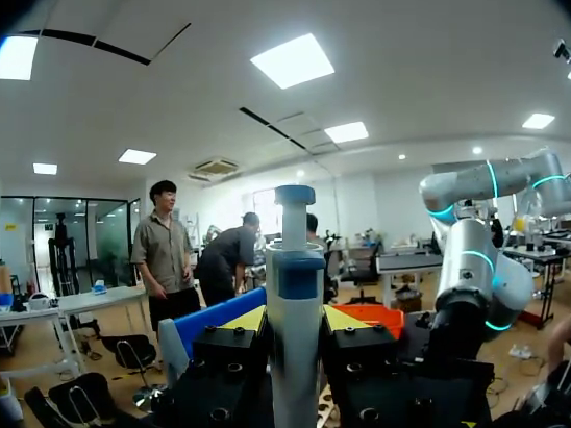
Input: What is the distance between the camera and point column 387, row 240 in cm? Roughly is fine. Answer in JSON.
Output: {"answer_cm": 491}
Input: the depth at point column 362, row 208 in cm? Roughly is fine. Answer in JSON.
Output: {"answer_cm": 521}
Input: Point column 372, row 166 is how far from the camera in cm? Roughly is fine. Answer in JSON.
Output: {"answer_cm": 477}
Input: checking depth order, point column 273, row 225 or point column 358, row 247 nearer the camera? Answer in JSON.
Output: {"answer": "point column 358, row 247"}
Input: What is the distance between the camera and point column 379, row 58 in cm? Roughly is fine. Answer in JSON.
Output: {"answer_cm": 157}
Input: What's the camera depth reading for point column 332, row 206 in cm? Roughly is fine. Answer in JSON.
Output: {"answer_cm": 553}
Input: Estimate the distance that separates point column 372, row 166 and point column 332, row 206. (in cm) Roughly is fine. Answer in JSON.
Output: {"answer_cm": 145}
